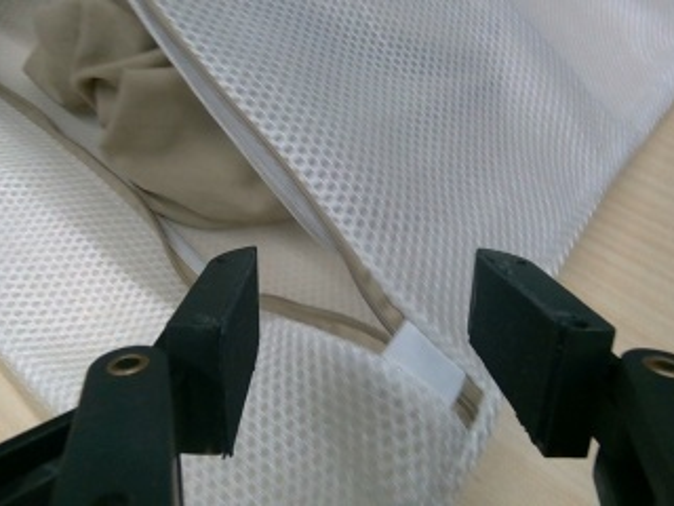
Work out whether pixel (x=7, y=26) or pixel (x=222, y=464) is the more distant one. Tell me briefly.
Probably pixel (x=7, y=26).
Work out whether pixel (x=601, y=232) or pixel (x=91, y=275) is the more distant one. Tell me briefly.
Probably pixel (x=601, y=232).
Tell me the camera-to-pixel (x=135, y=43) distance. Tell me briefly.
That's 17.8 cm.
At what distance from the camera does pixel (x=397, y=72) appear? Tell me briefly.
Roughly 19.3 cm from the viewpoint.
